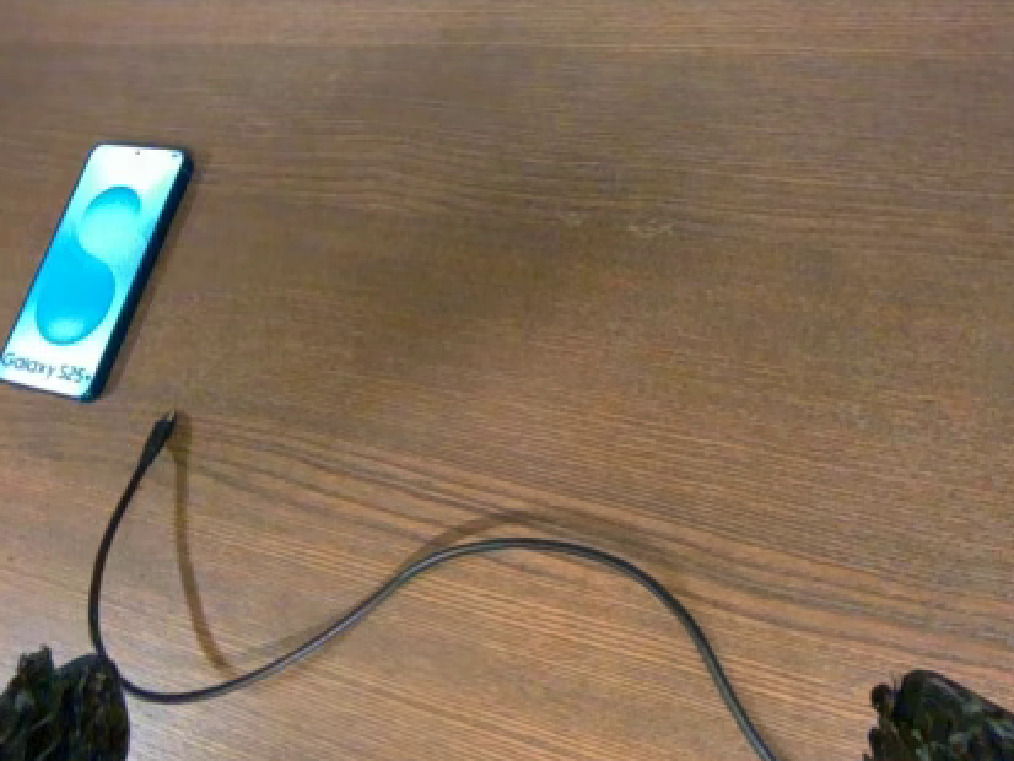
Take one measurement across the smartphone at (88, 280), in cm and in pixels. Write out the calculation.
Physical size ≈ 15.5 cm
Edge pixels: (45, 388), (143, 147)
Size in pixels = sqrt((143 - 45)^2 + (388 - 147)^2) = 260 px
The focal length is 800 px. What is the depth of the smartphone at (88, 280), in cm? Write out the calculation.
Distance from the camera = focal length * physical size / size in pixels = 800 * 15.5 / 260 = 47.7 cm
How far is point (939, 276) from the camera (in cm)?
34.4
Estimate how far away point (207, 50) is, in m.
0.504
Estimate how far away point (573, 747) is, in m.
0.323
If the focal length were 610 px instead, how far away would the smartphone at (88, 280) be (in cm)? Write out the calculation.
Distance from the camera = focal length * physical size / size in pixels = 610 * 15.5 / 260 = 36.4 cm
